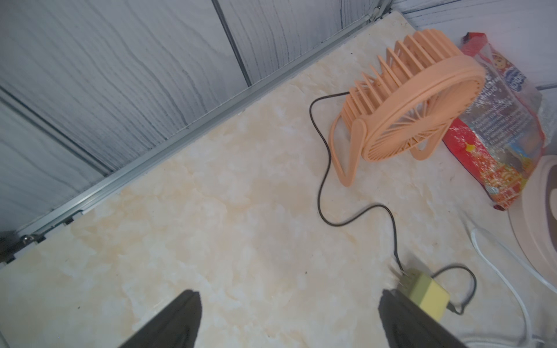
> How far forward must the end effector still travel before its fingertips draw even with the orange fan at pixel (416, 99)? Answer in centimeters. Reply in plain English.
The orange fan at pixel (416, 99) lies ahead of the gripper tips, along the gripper axis, by 11.0cm.
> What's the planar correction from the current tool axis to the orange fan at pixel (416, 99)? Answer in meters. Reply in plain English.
The sideways and vertical offset from the gripper's axis to the orange fan at pixel (416, 99) is 0.112m right and 0.070m up.
